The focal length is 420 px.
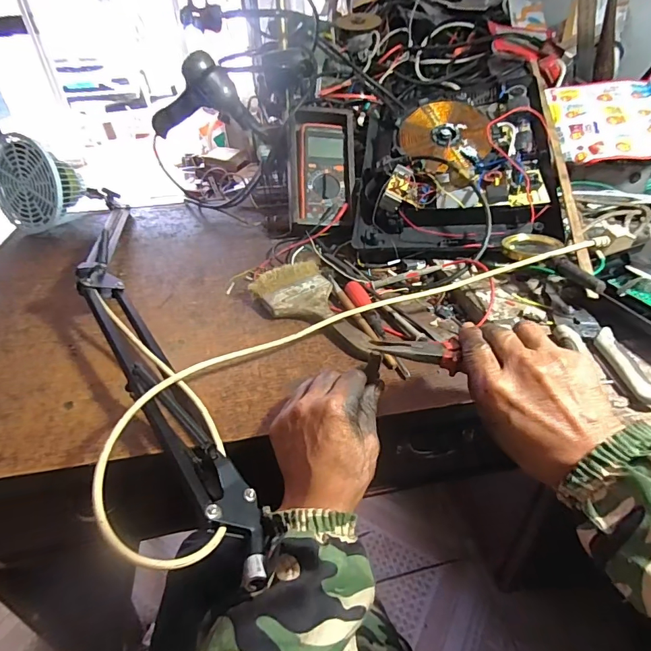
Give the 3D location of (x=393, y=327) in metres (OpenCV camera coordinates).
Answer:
(0.081, 0.003, 0.497)

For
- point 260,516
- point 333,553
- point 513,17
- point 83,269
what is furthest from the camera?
point 513,17

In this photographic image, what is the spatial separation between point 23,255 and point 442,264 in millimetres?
637

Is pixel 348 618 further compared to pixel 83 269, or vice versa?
pixel 83 269

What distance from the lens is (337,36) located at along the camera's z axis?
96.9cm

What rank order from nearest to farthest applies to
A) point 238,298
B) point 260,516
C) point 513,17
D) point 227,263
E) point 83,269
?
point 260,516
point 83,269
point 238,298
point 227,263
point 513,17

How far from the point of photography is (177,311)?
533mm

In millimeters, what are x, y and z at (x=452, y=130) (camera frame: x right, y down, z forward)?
(203, -312, 666)

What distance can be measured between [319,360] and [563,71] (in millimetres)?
740

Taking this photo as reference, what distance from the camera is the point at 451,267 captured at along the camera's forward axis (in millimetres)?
559

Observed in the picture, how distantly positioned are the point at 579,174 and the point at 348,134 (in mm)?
386

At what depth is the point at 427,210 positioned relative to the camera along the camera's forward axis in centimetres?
59.4

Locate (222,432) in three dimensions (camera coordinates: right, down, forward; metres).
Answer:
(-0.094, 0.099, 0.382)

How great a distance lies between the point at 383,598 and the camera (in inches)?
39.41

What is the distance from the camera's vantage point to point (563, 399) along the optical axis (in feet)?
0.92

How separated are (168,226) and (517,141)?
0.59m

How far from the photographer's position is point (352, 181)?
679 millimetres

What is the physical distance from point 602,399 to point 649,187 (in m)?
0.62

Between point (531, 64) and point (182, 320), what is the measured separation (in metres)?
0.78

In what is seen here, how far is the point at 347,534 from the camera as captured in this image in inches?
12.18

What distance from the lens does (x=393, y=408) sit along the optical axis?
412mm

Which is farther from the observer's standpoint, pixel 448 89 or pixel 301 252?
pixel 448 89

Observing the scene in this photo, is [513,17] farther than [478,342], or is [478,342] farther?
[513,17]
